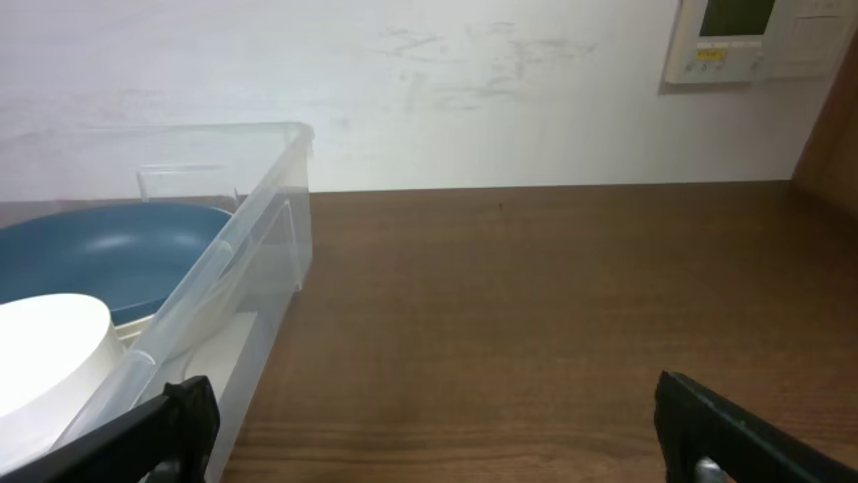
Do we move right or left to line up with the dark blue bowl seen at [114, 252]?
Left.

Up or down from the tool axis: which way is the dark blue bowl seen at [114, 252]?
Down.

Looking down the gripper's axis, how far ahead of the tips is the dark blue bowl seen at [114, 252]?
291 millimetres.

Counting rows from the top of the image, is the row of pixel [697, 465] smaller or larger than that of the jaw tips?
Larger.

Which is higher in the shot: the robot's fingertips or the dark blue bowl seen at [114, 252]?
The dark blue bowl seen at [114, 252].

